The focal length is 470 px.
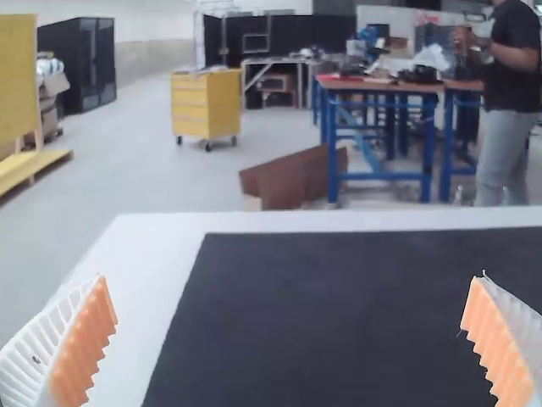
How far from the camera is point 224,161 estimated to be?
11.596 feet

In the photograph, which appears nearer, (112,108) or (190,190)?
(190,190)

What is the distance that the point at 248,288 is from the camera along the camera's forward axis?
0.77 metres

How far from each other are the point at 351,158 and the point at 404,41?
114.0 centimetres

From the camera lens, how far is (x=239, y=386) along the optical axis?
0.54 metres

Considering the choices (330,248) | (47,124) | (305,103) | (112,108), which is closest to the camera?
(330,248)

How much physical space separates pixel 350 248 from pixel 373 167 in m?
2.24

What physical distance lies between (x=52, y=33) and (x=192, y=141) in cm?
284.6

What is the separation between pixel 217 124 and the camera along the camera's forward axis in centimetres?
388.1

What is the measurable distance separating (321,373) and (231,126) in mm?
3608

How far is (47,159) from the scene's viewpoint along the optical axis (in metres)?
3.43

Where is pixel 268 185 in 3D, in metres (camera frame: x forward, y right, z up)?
(2.644, -0.131, 0.150)

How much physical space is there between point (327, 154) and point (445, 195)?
797mm

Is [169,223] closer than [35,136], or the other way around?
[169,223]

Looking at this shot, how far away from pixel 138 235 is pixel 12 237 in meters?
1.81

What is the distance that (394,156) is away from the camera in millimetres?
3562

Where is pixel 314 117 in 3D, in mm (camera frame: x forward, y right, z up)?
(5073, 246, 1038)

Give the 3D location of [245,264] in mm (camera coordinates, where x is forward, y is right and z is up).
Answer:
(851, -86, -95)

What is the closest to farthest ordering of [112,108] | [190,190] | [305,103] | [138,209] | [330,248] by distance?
[330,248]
[138,209]
[190,190]
[305,103]
[112,108]

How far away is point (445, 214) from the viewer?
1.05m

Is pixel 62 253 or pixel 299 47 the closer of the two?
pixel 62 253

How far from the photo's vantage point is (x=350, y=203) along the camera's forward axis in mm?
2764

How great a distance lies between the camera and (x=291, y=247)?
911 mm
